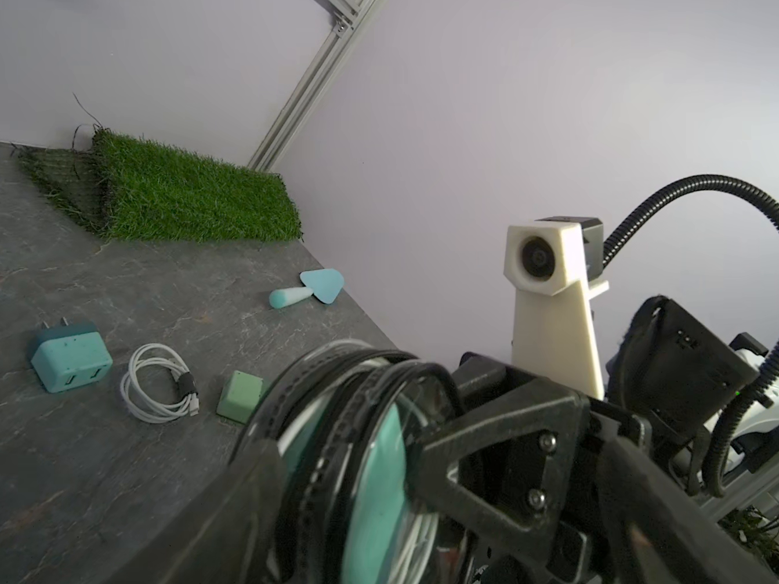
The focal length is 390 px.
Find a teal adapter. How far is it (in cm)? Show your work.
Pixel: (68, 356)
Edge pixels: (55, 327), (82, 385)
Apparent size = sqrt((82 - 55)^2 + (385 - 327)^2) = 64 px
True size ≈ 5.1 cm
Distance from the camera = focal length * true size / apparent size = 390 * 5.1 / 64 = 31.1 cm
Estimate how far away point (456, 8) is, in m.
0.755
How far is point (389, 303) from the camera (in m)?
0.805
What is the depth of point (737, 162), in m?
0.639
